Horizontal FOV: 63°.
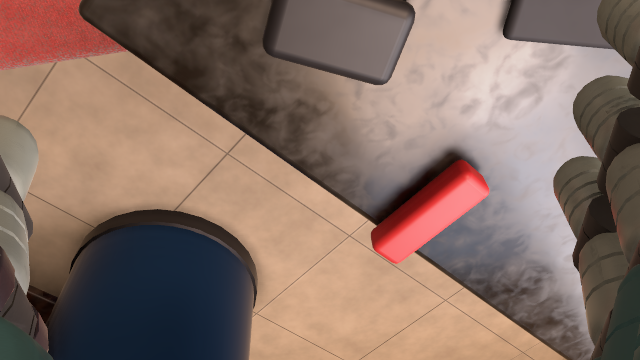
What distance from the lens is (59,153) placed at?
4.935 ft

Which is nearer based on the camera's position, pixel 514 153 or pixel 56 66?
pixel 514 153

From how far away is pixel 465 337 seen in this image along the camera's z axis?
208.0cm

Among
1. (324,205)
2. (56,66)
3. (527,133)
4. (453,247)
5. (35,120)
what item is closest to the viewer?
(527,133)

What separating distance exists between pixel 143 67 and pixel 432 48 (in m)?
1.012

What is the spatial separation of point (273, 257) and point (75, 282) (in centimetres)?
61.5

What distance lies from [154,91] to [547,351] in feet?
6.041

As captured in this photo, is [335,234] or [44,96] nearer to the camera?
[44,96]

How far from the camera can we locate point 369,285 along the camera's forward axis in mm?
1881

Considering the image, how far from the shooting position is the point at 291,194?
162.8cm

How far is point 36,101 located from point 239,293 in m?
0.786

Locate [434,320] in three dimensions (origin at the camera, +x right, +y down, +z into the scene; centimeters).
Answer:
(44.1, 54.2, 201.1)

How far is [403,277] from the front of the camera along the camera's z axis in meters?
1.866

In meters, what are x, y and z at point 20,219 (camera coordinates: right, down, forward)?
(-0.092, 0.012, 0.160)

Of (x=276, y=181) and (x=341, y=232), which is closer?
(x=276, y=181)

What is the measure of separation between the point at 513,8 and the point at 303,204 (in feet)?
3.899

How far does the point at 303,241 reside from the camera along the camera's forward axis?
1744 millimetres

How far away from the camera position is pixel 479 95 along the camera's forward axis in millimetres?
586

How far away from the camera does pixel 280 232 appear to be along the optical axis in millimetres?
1716

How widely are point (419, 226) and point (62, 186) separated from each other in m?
1.293

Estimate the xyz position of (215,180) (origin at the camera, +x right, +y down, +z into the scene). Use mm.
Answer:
(-317, 2, 1584)

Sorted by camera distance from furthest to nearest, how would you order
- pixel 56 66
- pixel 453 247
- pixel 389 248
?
pixel 56 66 > pixel 453 247 > pixel 389 248

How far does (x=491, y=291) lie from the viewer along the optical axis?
2.545 feet
